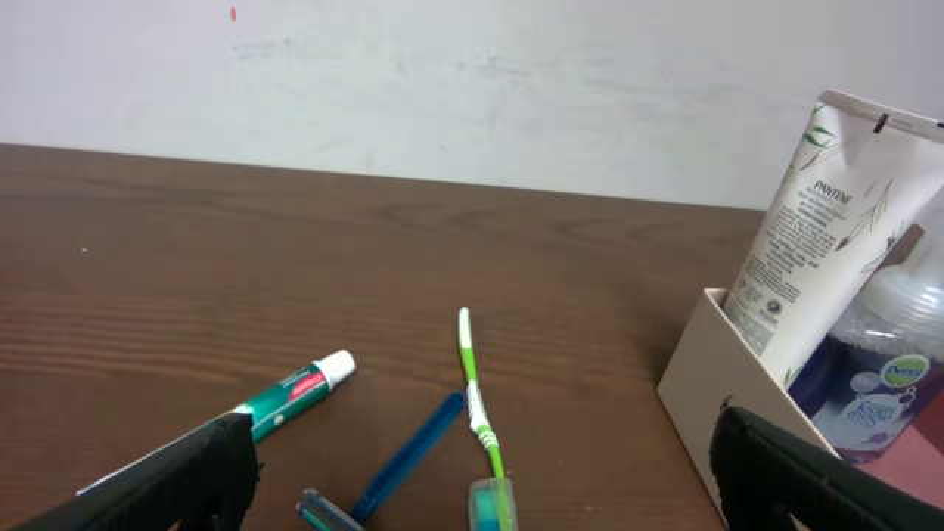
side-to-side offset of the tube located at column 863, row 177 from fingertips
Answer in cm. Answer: Best guess: 17.7 centimeters right.
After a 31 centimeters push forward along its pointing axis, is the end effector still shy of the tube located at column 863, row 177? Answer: no
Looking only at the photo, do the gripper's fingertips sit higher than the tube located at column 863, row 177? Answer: No.
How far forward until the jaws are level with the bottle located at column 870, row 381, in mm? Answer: 140 millimeters.
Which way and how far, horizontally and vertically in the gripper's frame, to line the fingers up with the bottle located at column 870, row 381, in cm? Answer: You'd move 22.2 centimeters right and 10.2 centimeters down.
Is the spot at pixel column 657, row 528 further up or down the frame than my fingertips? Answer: In the frame, the spot at pixel column 657, row 528 appears further down.
